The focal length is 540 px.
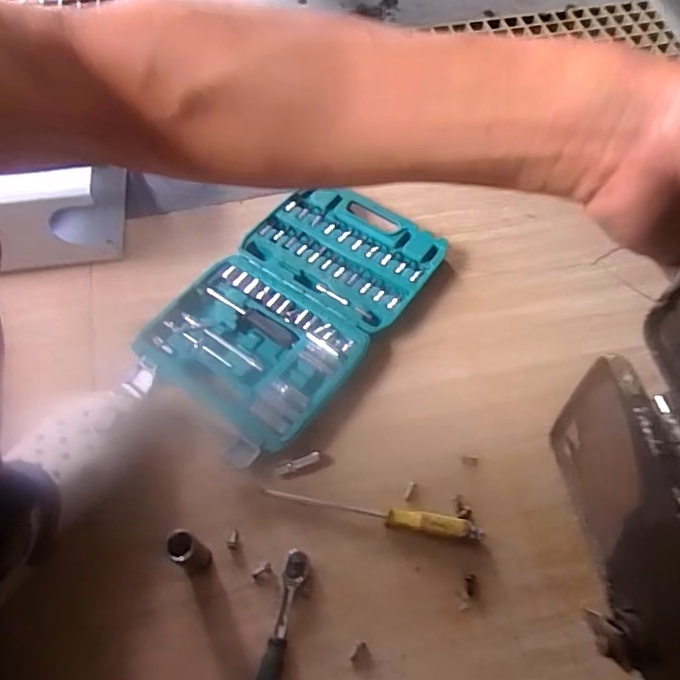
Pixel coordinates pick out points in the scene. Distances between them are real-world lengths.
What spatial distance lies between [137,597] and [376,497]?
0.26 m

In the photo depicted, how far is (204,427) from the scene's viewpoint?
0.61 meters

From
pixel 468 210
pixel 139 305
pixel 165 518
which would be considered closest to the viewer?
pixel 165 518

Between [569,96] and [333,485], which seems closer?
[569,96]

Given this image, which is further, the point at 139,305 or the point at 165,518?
the point at 139,305

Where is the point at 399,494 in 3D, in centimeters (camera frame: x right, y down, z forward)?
(6.5, 16.9, 58.8)

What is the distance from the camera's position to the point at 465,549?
56.2 centimetres

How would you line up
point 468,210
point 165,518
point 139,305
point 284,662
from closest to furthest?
point 284,662 → point 165,518 → point 139,305 → point 468,210

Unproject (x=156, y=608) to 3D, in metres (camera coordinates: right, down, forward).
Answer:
(-0.184, 0.269, 0.540)

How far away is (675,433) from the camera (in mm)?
223

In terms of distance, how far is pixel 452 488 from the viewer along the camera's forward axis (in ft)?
1.95

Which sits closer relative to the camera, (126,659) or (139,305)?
(126,659)

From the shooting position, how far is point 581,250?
0.78m

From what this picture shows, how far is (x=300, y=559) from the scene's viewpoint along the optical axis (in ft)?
1.80

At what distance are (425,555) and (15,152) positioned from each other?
49.4 cm

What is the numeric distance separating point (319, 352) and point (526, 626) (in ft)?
1.21

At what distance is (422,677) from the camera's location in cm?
50.1

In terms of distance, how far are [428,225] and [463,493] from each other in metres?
0.40

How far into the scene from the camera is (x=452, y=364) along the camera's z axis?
0.68m

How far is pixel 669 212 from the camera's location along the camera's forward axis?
209 millimetres

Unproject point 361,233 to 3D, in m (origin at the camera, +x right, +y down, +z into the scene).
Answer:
(0.031, -0.150, 0.774)

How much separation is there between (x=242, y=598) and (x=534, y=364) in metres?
0.44

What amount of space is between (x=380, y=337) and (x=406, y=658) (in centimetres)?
35.5
